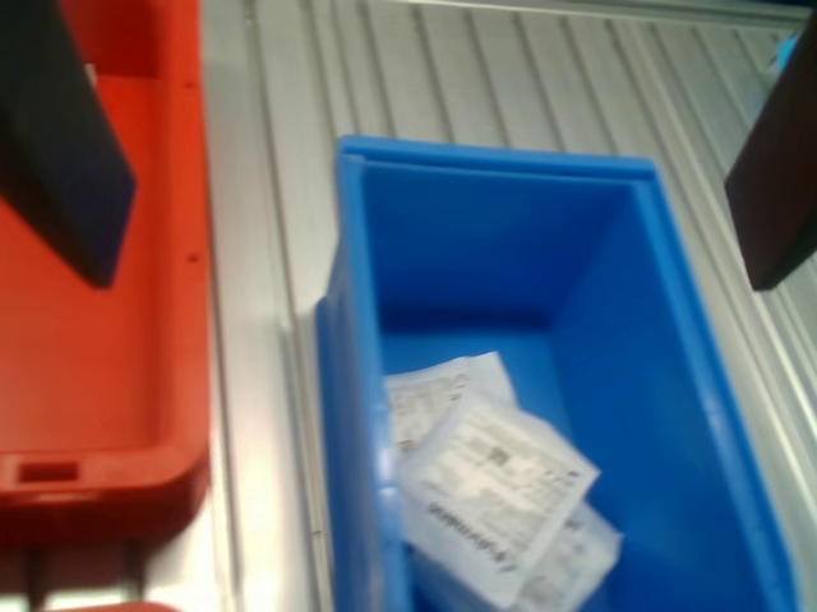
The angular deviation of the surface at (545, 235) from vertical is 1°.
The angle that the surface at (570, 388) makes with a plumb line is 2°.
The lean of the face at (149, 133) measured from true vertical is 90°.
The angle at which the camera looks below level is 57°.
